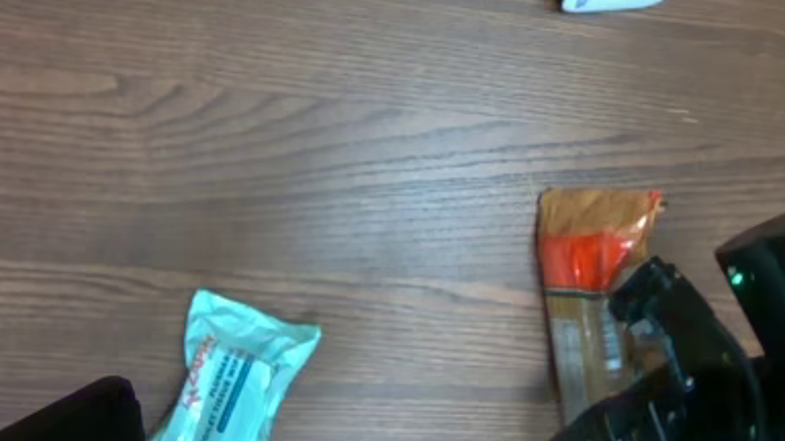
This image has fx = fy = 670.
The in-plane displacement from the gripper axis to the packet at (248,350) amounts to 147 mm left and 205 mm down.
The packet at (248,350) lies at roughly 414 mm from the camera.
